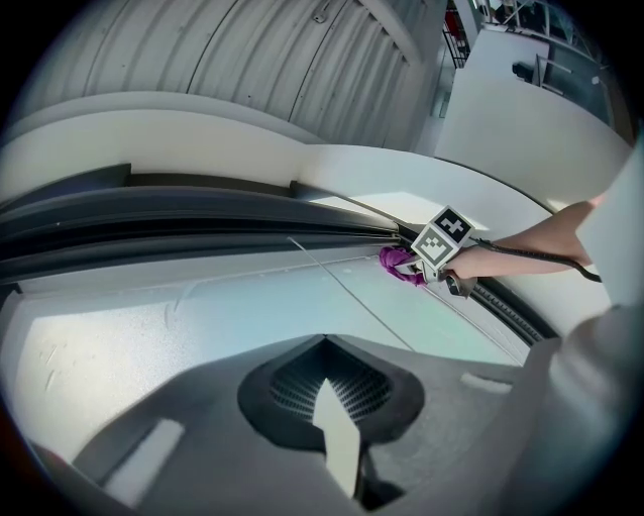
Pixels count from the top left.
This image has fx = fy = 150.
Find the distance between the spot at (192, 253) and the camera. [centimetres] 11.5 cm
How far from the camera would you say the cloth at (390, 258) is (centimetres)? 36.9 cm
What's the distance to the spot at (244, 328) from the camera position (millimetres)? 143 mm
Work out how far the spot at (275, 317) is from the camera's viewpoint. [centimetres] 17.0 cm
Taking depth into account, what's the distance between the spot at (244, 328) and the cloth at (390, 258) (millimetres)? 350 mm
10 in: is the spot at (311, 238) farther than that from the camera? no
